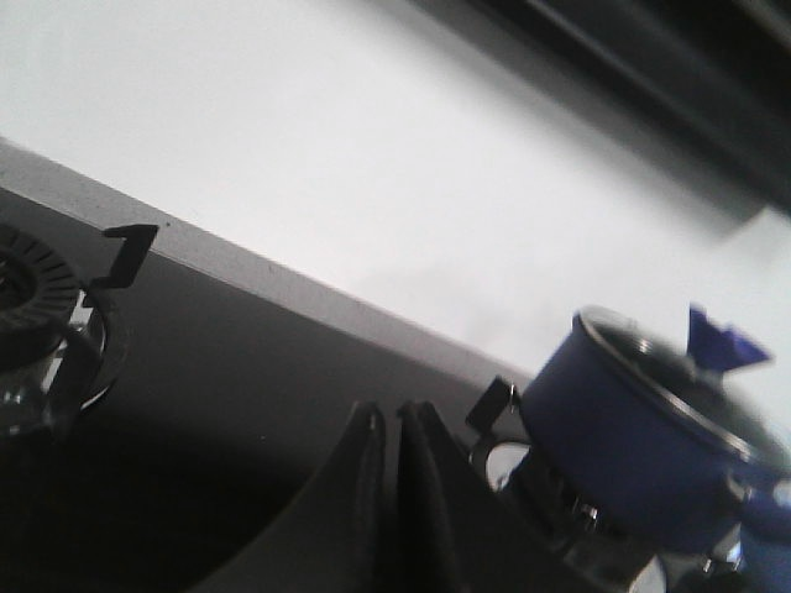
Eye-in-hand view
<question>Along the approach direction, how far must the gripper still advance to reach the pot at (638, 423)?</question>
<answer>About 203 mm</answer>
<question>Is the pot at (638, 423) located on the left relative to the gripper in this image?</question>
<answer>No</answer>
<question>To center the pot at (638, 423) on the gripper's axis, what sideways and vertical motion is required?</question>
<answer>144 mm to the right, 135 mm down</answer>
